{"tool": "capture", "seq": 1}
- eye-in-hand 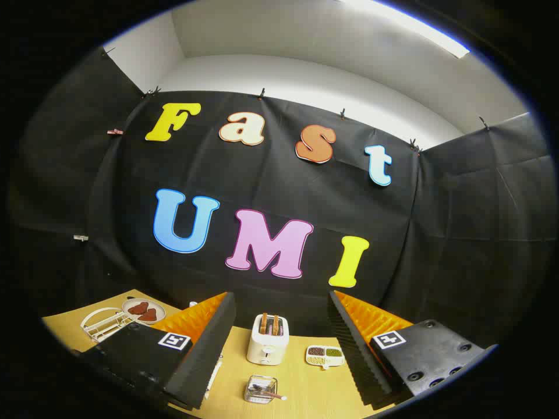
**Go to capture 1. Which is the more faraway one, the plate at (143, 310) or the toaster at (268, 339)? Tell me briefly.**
The plate, I'd say.

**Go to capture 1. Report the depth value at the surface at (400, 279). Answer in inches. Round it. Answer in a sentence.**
I'd say 33 in.

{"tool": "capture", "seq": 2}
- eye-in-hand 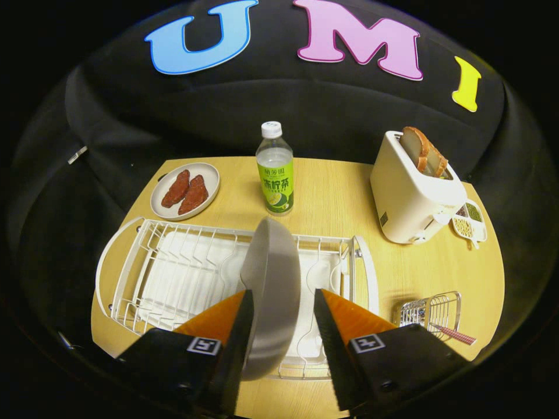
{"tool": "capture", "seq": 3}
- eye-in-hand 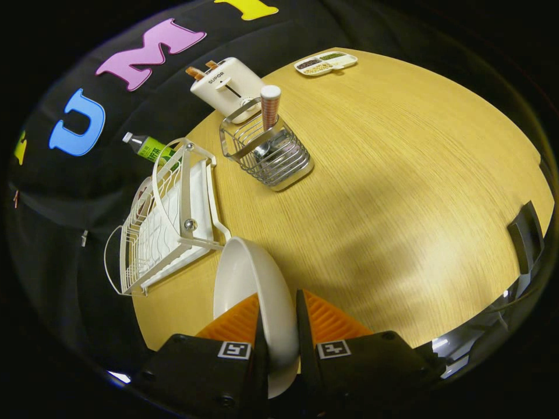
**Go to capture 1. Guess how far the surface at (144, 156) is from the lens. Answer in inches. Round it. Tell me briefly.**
Looks like 32 in.

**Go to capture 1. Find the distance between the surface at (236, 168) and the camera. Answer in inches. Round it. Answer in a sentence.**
The camera is 34 in from the surface at (236, 168).

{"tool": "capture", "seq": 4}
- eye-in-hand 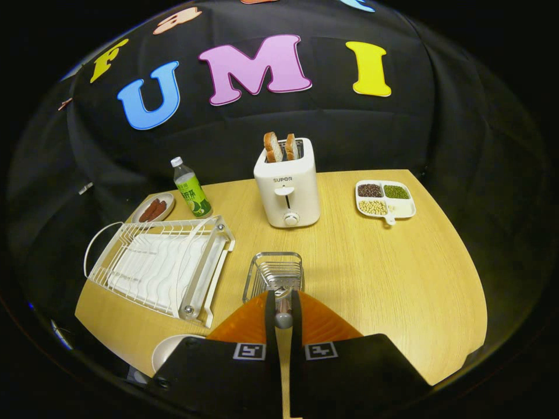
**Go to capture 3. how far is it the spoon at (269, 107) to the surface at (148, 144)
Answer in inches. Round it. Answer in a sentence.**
I get 17 in.

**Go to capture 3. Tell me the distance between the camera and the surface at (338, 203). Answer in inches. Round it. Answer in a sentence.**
That's 8 in.

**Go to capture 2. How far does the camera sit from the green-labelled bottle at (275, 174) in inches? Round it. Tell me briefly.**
About 12 in from the camera.

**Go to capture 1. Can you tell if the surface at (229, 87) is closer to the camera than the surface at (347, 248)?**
No

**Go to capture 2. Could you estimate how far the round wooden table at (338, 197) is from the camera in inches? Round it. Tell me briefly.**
16 in or so.

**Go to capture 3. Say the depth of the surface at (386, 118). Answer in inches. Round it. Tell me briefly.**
8 in or so.

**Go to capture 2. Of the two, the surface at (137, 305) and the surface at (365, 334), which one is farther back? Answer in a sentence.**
The surface at (137, 305) is the farther one.

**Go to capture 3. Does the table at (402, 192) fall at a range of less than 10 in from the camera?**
Yes

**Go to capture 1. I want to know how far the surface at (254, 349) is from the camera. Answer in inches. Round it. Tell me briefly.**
16 in or so.

